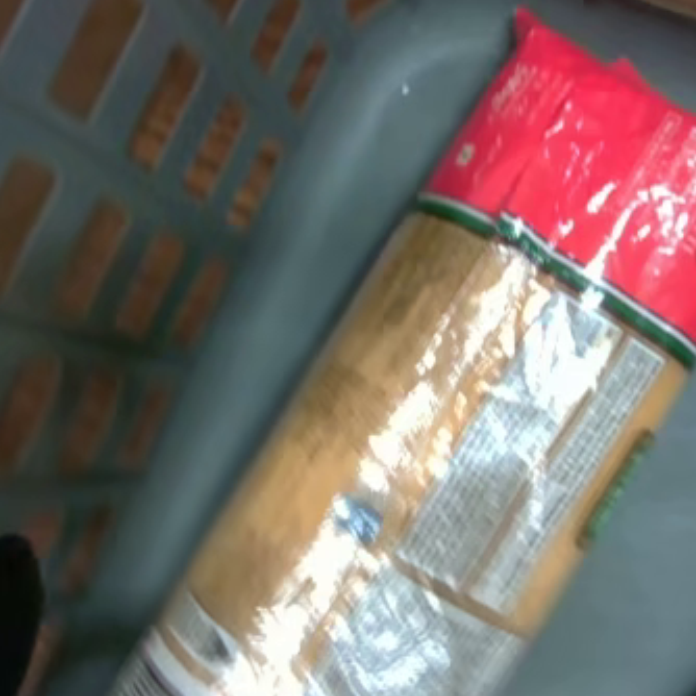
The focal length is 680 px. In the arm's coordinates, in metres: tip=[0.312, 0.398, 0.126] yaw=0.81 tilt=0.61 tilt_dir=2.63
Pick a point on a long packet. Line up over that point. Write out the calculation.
Long packet: at (390, 555)
Spot straight below the gripper: (431, 513)
Error right in the picture: about -0.010 m
Error up in the picture: about -0.010 m
Picture right, in the arm's axes = (cos(yaw), sin(yaw)) = (cos(0.81), sin(0.81)) = (0.689, 0.724)
Picture up, in the arm's axes = (-sin(yaw), cos(yaw)) = (-0.724, 0.689)
Move = error right * picture right + error up * picture up = -0.010 * (0.689, 0.724) + (-0.010) * (-0.724, 0.689) = (0.000, -0.014) m
Target = tip + move = (0.312, 0.398) + (0.000, -0.014) = (0.312, 0.384) m
Length of the move = sqrt(0.000^2 + (-0.014)^2) = 0.014 m
Lined up already (within 0.02 m)? 0.014 < 0.02, so yes
